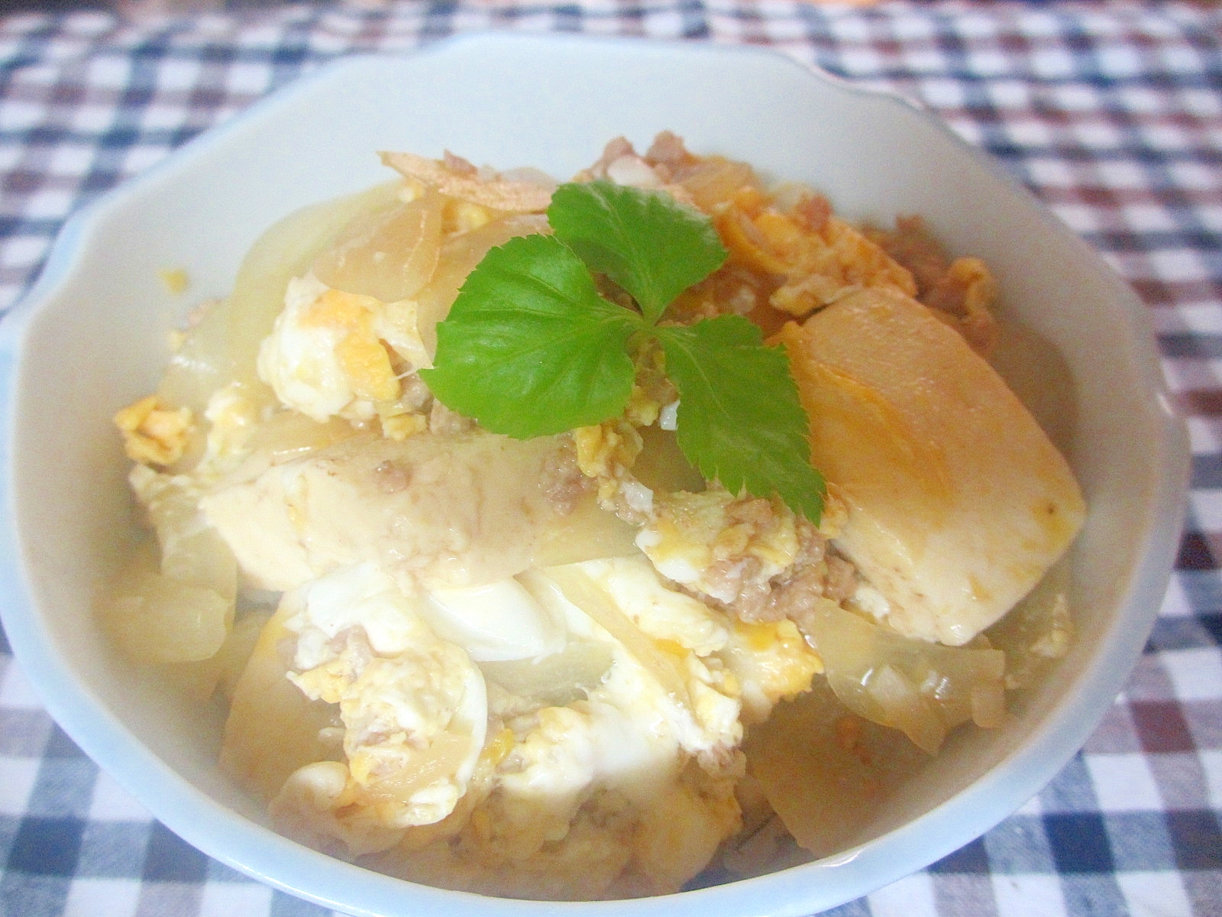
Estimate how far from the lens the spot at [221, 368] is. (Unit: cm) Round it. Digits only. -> 20
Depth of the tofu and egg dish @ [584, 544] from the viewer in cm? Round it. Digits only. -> 16
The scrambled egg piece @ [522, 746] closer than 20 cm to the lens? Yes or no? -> yes
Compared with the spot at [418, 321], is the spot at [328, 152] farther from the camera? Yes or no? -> yes
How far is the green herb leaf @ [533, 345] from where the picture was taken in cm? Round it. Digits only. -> 16
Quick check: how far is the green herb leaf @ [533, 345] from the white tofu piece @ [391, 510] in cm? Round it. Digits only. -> 3
